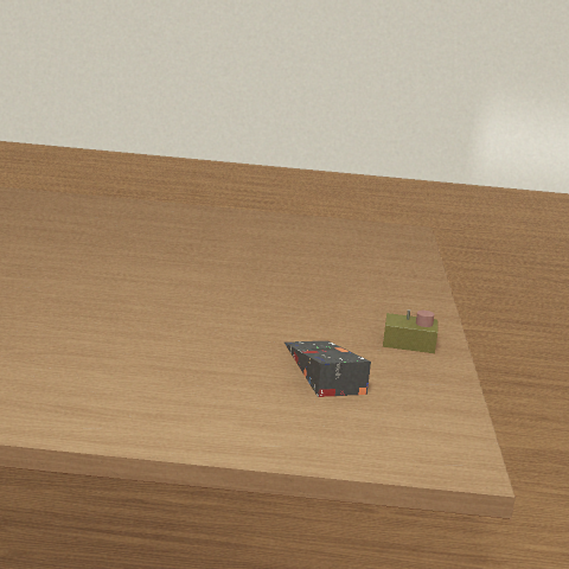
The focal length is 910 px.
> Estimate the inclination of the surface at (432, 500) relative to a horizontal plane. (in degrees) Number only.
90
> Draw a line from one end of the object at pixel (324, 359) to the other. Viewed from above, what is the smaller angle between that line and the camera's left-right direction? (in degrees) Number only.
75
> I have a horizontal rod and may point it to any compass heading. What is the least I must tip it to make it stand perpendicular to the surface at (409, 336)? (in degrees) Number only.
0
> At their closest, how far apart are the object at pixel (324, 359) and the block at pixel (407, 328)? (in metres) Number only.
0.073
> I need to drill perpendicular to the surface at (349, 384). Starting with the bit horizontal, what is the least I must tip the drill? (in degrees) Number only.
0
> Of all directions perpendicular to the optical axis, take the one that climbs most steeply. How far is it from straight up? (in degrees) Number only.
20
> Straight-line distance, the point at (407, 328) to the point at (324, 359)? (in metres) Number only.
0.185
